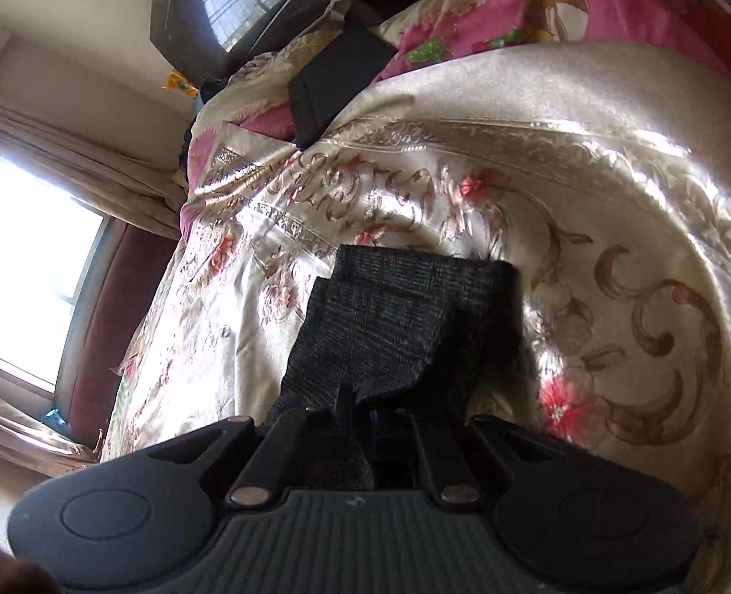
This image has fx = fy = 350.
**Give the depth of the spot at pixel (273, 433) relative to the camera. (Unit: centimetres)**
7.8 cm

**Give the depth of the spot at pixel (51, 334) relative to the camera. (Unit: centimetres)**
179.4 cm

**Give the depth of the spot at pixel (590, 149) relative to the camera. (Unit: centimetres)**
11.1 cm

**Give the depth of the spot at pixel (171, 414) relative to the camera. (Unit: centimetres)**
49.0 cm

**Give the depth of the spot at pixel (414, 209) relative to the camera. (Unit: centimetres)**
20.9 cm

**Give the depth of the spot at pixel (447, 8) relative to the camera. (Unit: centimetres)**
23.6 cm

